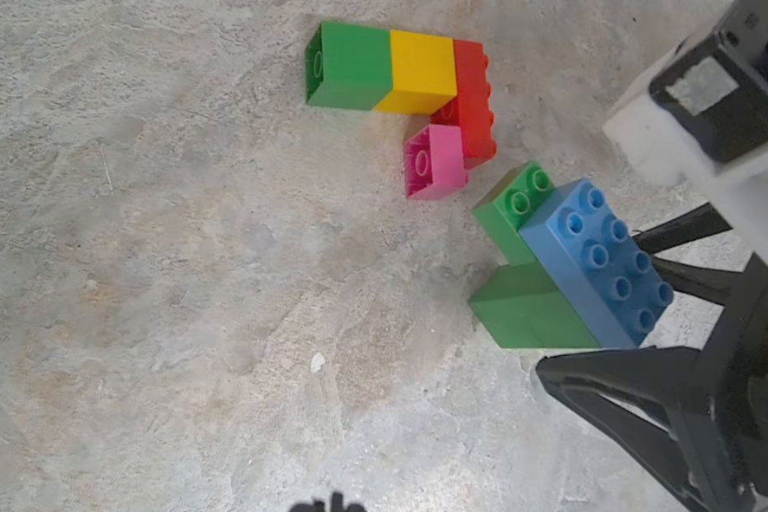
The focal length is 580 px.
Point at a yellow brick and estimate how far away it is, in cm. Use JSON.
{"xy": [422, 54], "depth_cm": 30.9}
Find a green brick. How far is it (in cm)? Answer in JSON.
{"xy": [348, 54], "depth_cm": 29.4}
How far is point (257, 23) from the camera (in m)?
0.311
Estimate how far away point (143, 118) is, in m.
0.281
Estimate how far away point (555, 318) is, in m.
0.273
